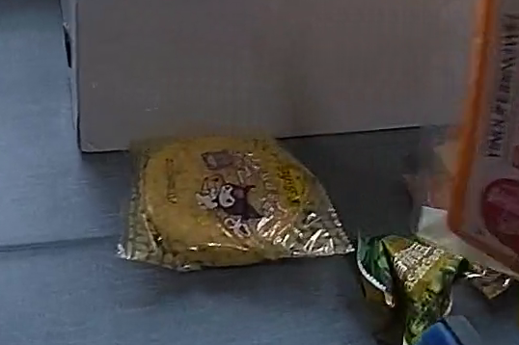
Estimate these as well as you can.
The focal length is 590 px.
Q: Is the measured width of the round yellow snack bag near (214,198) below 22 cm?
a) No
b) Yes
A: b) Yes
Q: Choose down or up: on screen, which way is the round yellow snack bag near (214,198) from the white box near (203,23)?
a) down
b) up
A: a) down
